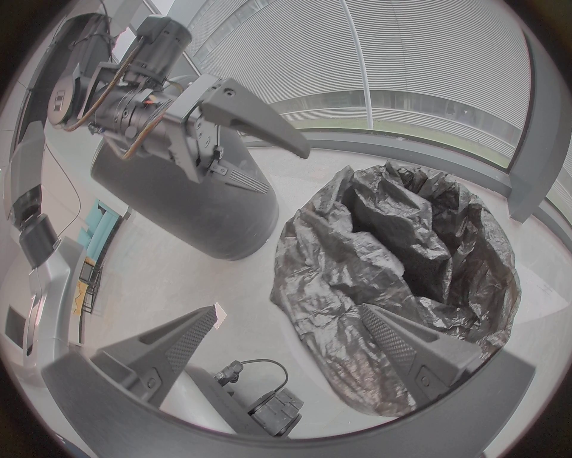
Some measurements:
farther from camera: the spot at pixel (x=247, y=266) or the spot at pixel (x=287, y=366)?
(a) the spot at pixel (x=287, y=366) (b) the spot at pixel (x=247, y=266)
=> b
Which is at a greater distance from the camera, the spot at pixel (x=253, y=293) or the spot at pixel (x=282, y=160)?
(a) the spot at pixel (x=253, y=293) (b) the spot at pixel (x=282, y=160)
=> b
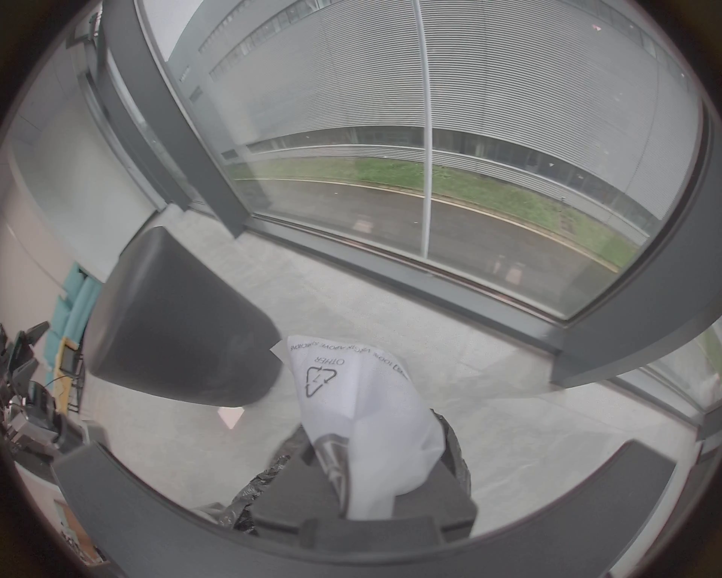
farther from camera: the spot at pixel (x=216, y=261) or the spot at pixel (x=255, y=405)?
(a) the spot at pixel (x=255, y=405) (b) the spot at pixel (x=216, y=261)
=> b
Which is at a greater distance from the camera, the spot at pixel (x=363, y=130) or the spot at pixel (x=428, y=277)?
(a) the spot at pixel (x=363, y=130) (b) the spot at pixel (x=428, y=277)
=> b
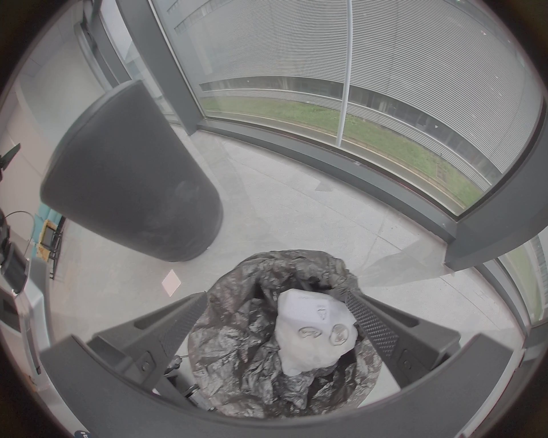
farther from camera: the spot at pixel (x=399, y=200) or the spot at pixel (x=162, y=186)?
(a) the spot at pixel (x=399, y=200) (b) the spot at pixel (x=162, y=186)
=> a
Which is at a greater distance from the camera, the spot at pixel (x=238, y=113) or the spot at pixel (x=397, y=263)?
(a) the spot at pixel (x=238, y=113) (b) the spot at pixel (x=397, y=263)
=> a
